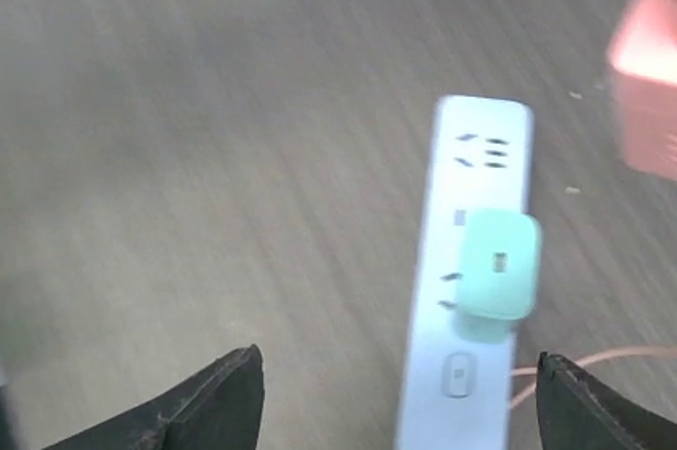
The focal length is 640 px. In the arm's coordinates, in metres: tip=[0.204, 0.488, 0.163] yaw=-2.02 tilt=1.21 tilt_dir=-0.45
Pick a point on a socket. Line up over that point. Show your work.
Socket: at (456, 392)
Going straight down, the gripper lands at: (398, 428)
Offset right in the picture ≈ 0.023 m
Offset up in the picture ≈ 0.014 m
Picture right, in the arm's axes = (cos(yaw), sin(yaw)) = (cos(-2.02), sin(-2.02)) = (-0.434, -0.901)
Picture up, in the arm's axes = (-sin(yaw), cos(yaw)) = (0.901, -0.434)
Move = offset right * picture right + offset up * picture up = 0.023 * (-0.434, -0.901) + 0.014 * (0.901, -0.434) = (0.003, -0.027) m
Goal = tip + move = (0.204, 0.488) + (0.003, -0.027) = (0.207, 0.461) m
Distance to move = sqrt(0.003^2 + (-0.027)^2) = 0.027 m
Lined up before the move (within 0.02 m)? 0.027 >= 0.02, so no
